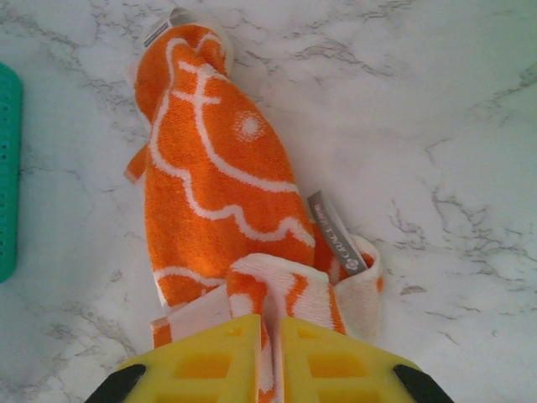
Along its longest axis, the grey label near x=336, y=236 measures 56 millimetres.
A gripper closing on the grey label near x=336, y=236 needs an opening of about 13 millimetres.
The depth of the grey label near x=336, y=236 is 203 millimetres.
